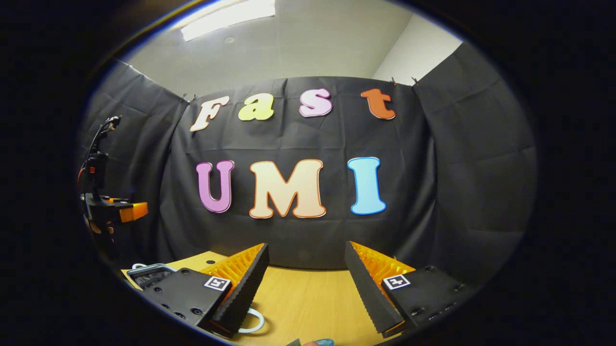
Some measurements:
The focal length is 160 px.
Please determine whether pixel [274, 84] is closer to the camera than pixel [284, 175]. No
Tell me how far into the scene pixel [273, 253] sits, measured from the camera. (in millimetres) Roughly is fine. Approx. 676 millimeters
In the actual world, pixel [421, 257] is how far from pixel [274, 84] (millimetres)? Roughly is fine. Approx. 1644 millimeters
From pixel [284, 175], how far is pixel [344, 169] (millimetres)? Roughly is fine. Approx. 295 millimeters
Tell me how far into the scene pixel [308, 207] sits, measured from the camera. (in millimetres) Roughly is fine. Approx. 697 millimeters
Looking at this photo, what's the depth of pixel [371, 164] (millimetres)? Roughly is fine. Approx. 730 millimeters
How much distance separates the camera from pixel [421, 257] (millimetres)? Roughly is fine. Approx. 630 millimeters
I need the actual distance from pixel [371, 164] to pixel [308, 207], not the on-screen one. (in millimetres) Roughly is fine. Approx. 393 millimeters
